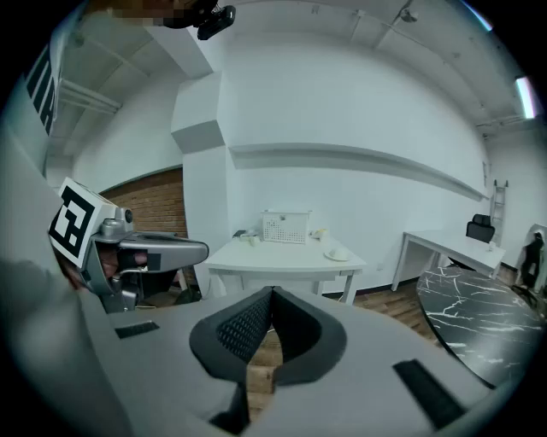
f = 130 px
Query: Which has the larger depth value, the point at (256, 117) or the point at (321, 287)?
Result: The point at (321, 287) is the farther one.
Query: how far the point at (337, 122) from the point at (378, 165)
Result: It's about 0.566 metres.
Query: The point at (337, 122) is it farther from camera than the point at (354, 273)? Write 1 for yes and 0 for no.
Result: 1
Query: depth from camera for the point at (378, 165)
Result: About 0.960 metres.
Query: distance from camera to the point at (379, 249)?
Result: I'd say 1.082 metres.
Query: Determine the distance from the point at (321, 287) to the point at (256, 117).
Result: It's about 1.555 metres.
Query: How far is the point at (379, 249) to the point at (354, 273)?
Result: About 0.847 metres, straight-line.
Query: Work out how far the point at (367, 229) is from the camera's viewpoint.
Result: About 1.061 metres.
